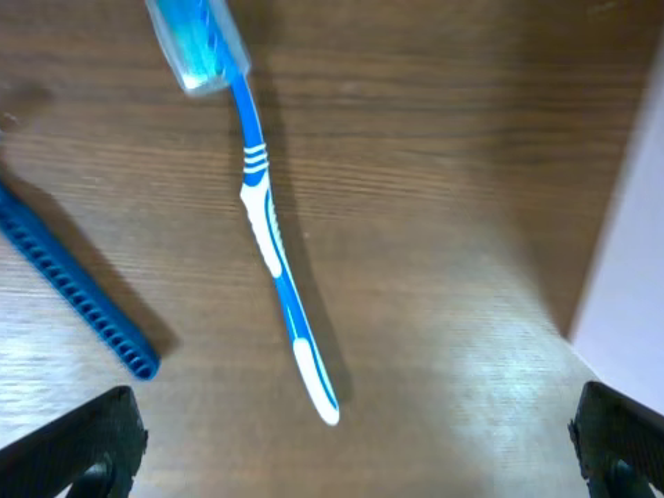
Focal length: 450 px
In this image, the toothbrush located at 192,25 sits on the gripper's left.
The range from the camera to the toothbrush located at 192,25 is 14 cm.
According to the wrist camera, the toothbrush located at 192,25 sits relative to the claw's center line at 7 cm up.
